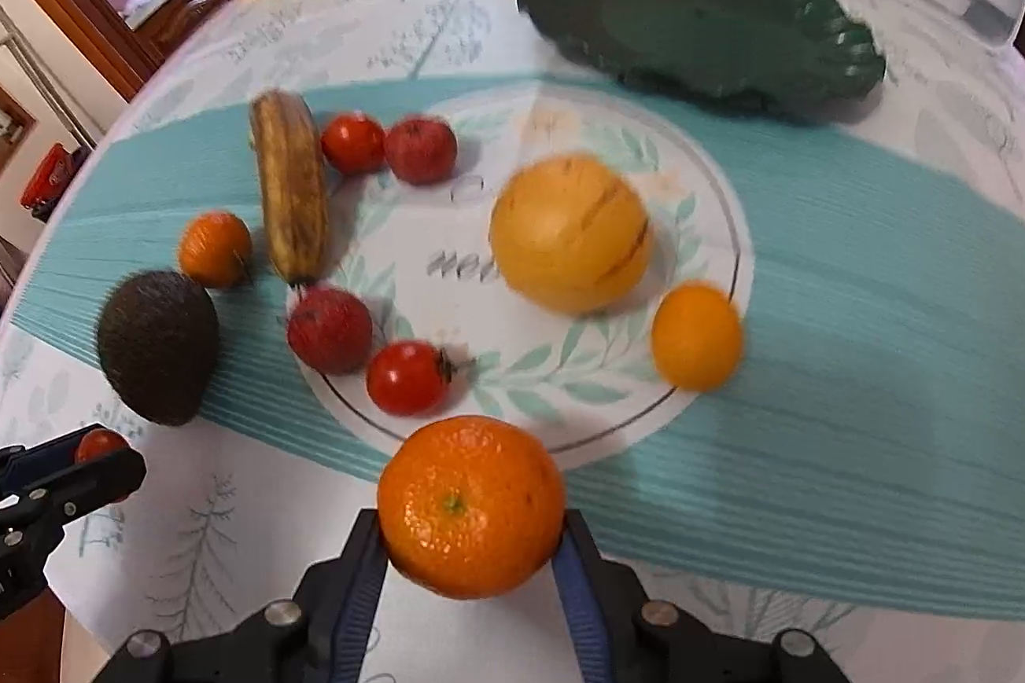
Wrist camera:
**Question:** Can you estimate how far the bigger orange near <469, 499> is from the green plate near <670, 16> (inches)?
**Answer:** roughly 12.4 inches

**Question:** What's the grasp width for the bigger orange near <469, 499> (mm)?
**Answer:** My estimate is 42 millimeters.

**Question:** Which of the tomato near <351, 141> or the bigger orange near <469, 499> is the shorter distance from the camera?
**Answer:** The bigger orange is the nearer one.

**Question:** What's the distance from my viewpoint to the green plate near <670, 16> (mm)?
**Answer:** I'd estimate 214 millimeters.

